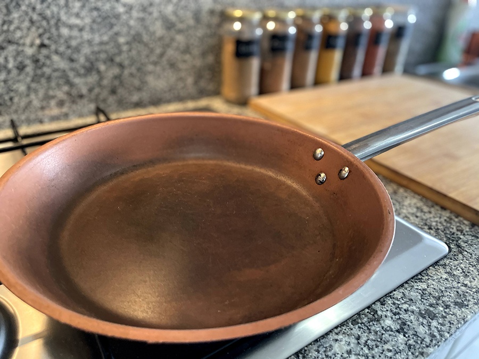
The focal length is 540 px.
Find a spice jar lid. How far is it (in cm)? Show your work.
Pixel: (243, 14)
Edges: (224, 12), (262, 15)
Span in the image = sqrt((262 - 224)^2 + (15 - 12)^2) = 38 px
Actual span ≈ 4.9 cm
Distance = focal length * actual span / span in the image = 540 * 4.9 / 38 = 69.6 cm
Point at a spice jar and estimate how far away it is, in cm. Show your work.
Pixel: (240, 55)
Edges: (238, 102), (242, 10)
Span in the image = sqrt((242 - 238)^2 + (102 - 10)^2) = 92 px
Actual span ≈ 12.5 cm
Distance = focal length * actual span / span in the image = 540 * 12.5 / 92 = 73.4 cm
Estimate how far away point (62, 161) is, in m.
0.51
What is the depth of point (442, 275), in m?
0.50
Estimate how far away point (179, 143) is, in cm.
57.6
